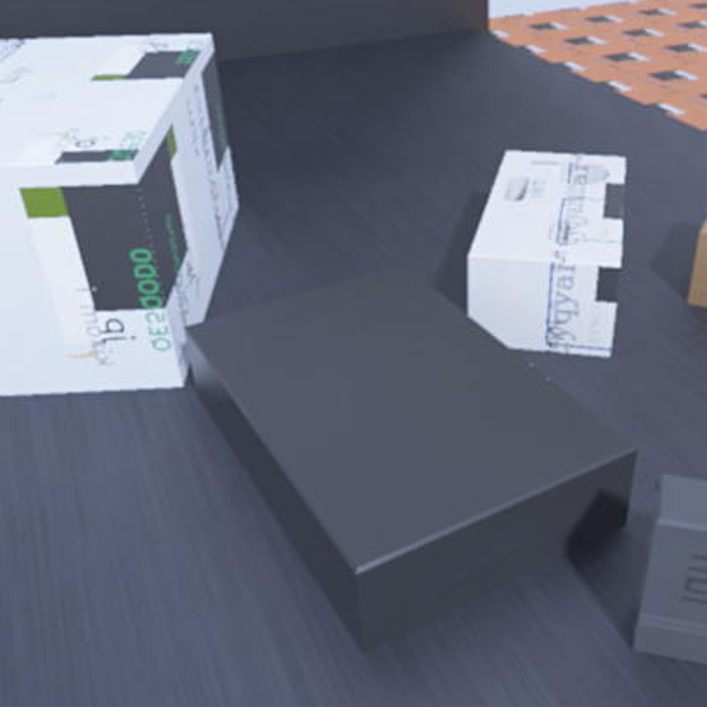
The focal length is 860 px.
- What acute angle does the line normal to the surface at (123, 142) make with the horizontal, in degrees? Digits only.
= 90
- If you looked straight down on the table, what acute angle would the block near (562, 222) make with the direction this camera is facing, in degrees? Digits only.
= 18
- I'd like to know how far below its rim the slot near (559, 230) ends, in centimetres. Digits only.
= 0.4
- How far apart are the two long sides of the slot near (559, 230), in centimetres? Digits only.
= 0.7
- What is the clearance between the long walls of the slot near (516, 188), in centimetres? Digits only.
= 0.8
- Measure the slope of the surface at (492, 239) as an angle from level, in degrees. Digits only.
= 0
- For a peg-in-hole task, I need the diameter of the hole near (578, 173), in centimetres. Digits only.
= 2.5
